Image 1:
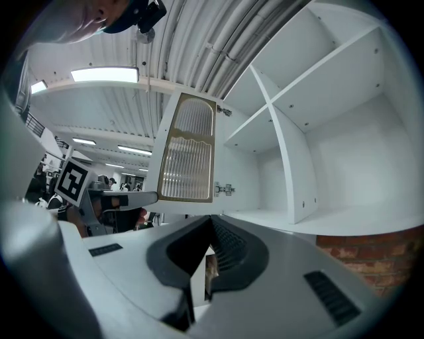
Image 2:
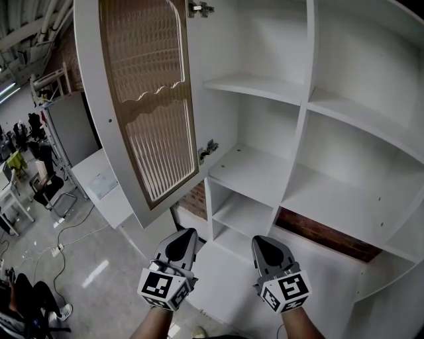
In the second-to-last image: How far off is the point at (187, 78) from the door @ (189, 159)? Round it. The distance is about 152 cm.
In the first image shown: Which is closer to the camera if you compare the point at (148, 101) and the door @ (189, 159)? Closer: the door @ (189, 159)
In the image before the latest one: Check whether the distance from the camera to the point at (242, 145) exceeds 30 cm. Yep.
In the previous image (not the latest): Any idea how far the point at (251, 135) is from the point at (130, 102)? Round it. It comes to 237 cm.
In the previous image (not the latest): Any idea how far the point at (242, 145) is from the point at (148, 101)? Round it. Approximately 204 cm.
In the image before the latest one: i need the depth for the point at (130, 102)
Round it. I'd estimate 143 cm.
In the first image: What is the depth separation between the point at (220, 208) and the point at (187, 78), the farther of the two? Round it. About 77 cm.
